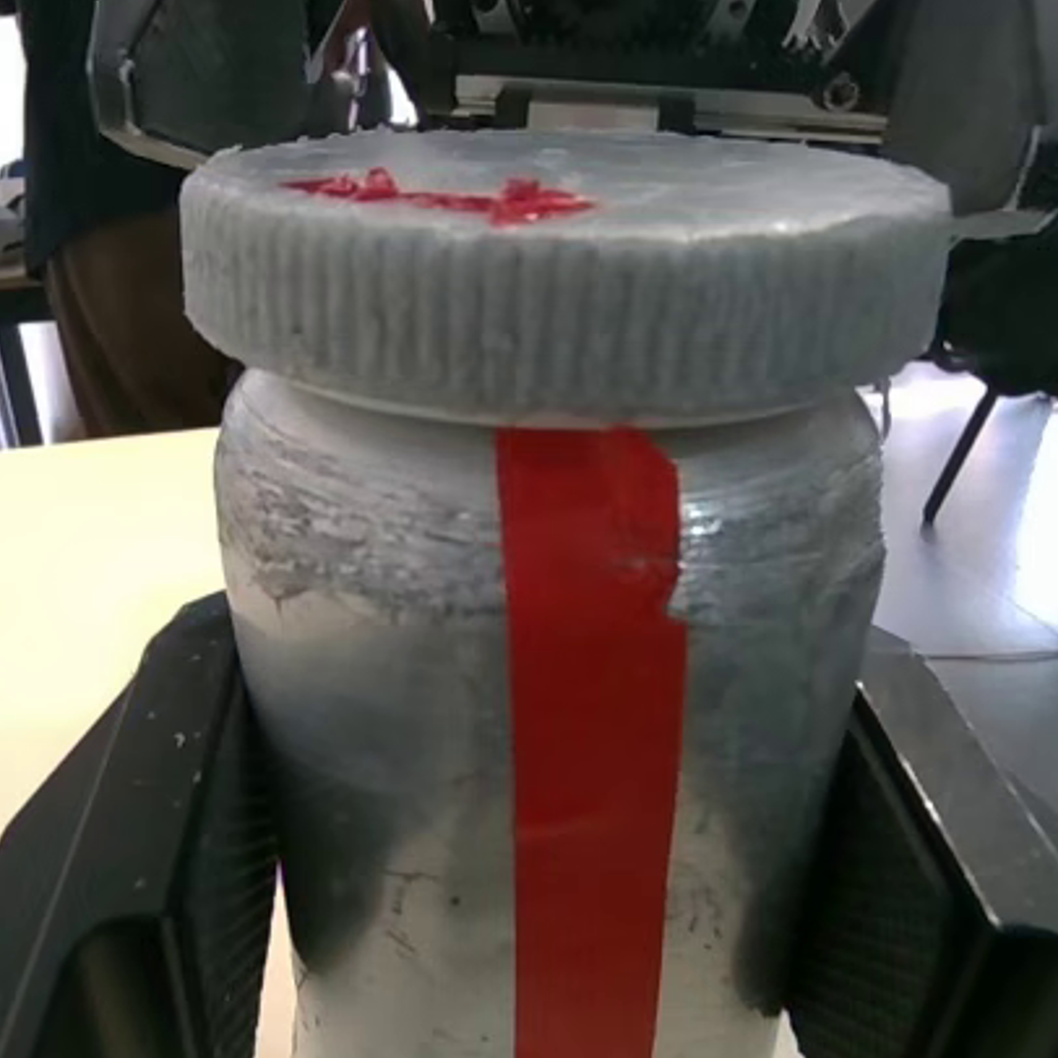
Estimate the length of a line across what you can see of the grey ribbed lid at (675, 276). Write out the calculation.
Real size ≈ 4.7 cm
Endpoints: (186, 276), (942, 276)
Size in pixels = 942 - 186 = 756 px
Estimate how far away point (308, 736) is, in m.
0.068
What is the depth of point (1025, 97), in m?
0.091
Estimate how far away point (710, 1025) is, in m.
0.074
